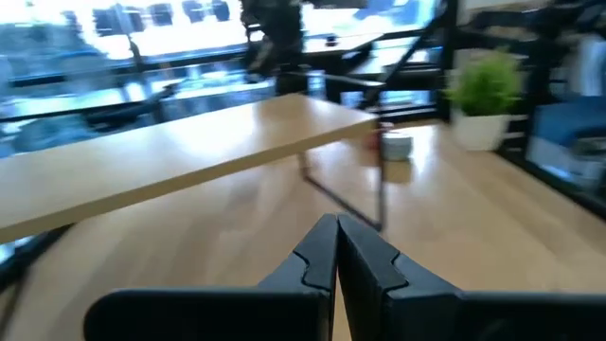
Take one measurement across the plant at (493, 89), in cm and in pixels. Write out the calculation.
Real size ≈ 9.7 cm
Edges: (468, 64), (510, 106)
Size in pixels = √((510 - 468)² + (106 - 64)²) = 59 px
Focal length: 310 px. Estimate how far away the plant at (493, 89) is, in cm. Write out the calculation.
Distance = focal length · real size / size in pixels = 310 · 9.7 / 59 = 51.0 cm
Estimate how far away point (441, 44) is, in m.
0.68
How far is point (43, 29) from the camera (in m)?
2.52
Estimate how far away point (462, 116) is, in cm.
53.7
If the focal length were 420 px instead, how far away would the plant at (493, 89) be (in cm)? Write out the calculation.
Distance = focal length · real size / size in pixels = 420 · 9.7 / 59 = 69.1 cm
